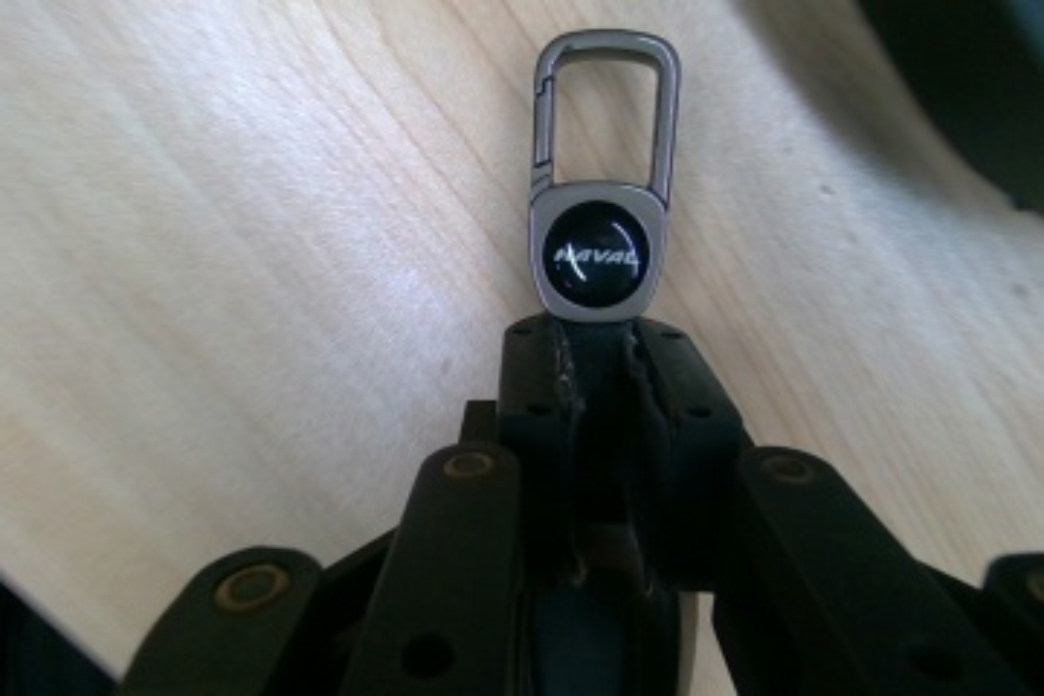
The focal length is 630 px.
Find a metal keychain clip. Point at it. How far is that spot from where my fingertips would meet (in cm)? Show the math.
Where the fingertips would meet: pixel (588, 384), depth ≈ 11.2 cm
Metal keychain clip: pixel (595, 218), depth ≈ 7.7 cm
Forward = object depth − fingertip depth = 7.7 − 11.2 = -3.5 cm
Right of the fingertips ≈ -0.2 cm
Down from the fingertips ≈ -2.2 cm
Distance = √(forward² + right² + down²) = √((-3.5)² + (-0.2)² + (-2.2)²) = 4.1 cm
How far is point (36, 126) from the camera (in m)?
0.11
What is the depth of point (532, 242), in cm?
7.9
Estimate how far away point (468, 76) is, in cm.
10.3
